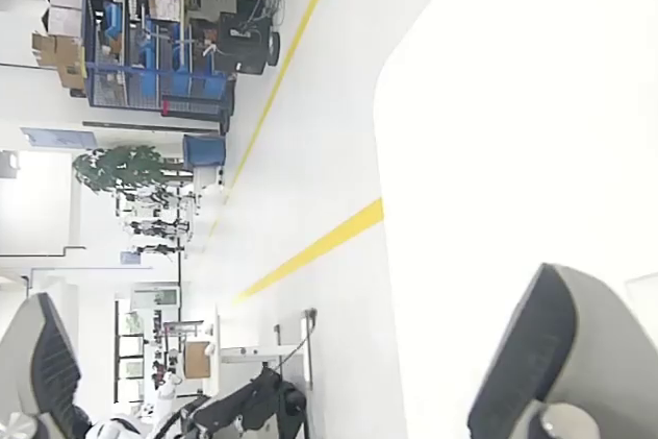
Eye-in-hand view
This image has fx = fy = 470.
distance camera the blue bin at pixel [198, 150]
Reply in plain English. 555.5 cm from the camera.
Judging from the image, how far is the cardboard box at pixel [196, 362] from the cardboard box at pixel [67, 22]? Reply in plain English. Approximately 383.1 cm.
